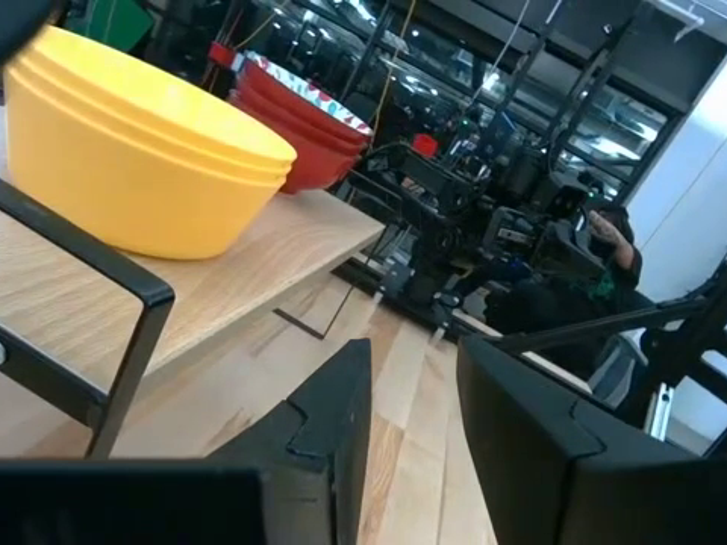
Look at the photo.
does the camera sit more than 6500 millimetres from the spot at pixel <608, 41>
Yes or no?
no
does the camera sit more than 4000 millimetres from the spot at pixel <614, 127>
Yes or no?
no
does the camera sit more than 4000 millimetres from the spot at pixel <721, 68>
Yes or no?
no
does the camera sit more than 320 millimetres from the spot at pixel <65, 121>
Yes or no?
no
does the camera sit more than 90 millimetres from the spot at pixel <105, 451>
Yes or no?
yes
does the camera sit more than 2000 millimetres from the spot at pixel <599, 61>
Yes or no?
yes
